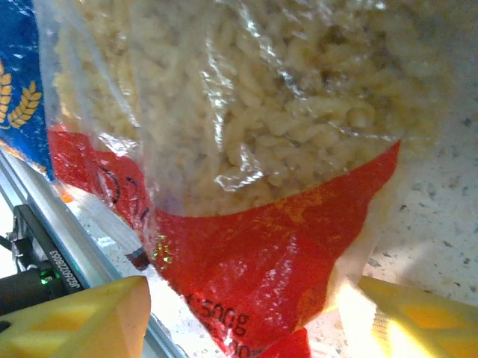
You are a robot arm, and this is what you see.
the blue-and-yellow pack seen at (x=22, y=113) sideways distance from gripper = Left by 126 millimetres.
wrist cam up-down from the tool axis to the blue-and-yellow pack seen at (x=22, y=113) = Up by 34 millimetres.
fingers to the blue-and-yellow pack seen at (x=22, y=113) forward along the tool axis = 97 millimetres.
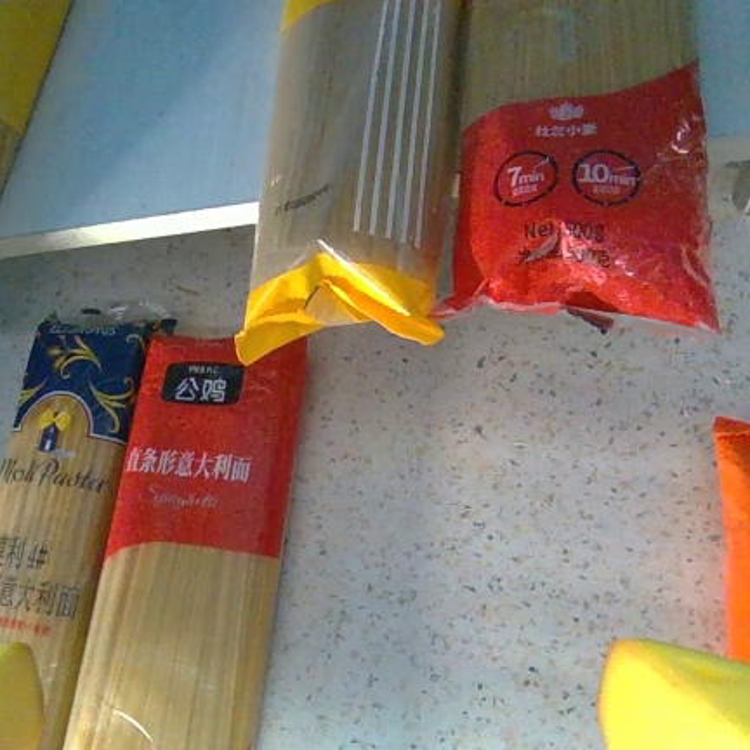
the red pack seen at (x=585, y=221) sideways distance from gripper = Right by 84 millimetres.
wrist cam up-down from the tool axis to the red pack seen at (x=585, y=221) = Up by 36 millimetres.
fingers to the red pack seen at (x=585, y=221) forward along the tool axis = 147 millimetres.
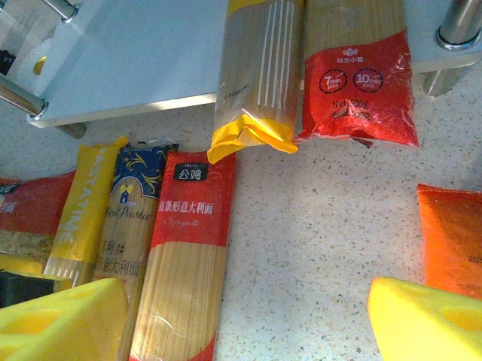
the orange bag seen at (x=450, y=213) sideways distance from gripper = Right by 156 millimetres.
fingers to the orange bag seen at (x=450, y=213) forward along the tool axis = 121 millimetres.
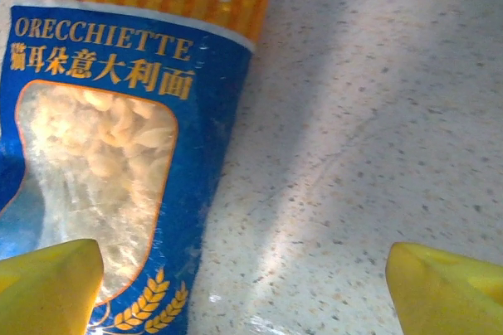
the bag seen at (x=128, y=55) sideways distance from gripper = Left by 62 millimetres.
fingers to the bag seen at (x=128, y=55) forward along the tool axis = 105 millimetres.
